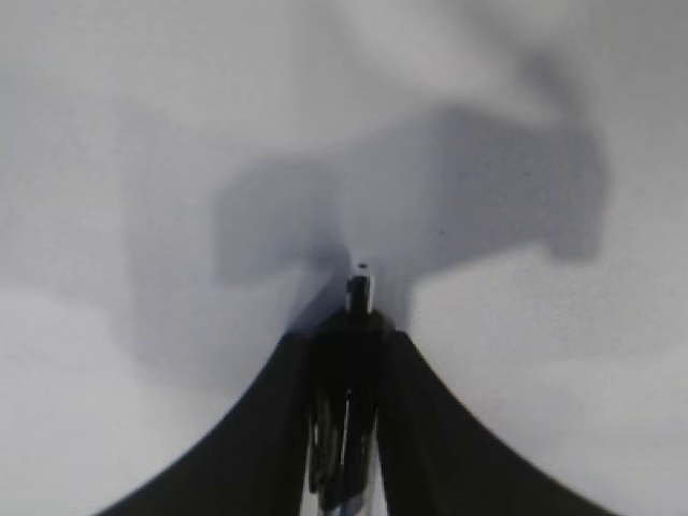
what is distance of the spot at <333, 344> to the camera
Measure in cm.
~11.1 centimetres

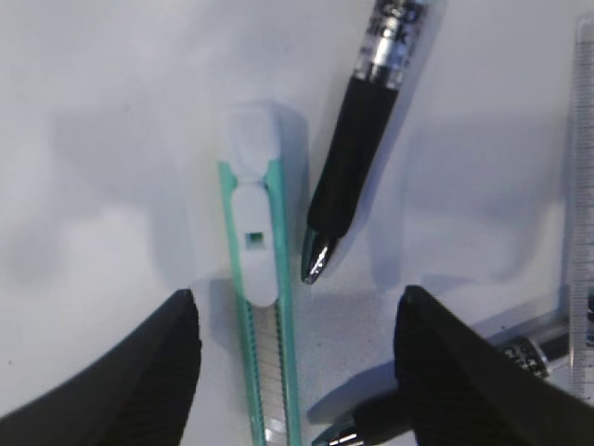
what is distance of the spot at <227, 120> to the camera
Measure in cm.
~11.2 centimetres

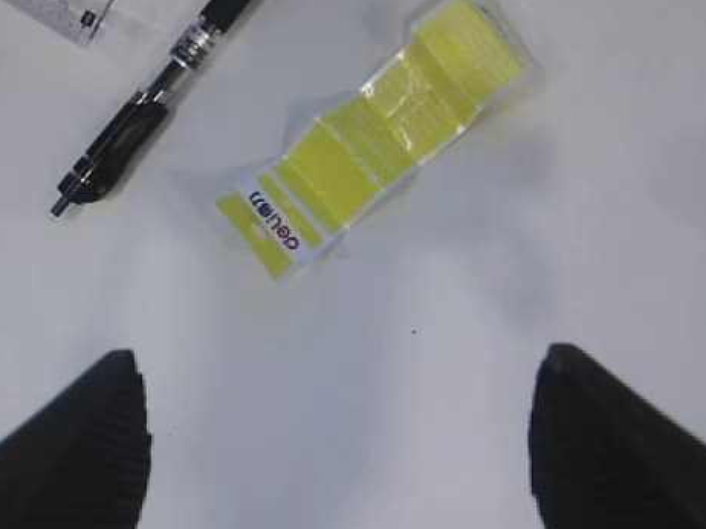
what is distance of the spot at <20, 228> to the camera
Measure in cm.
~29.2 centimetres

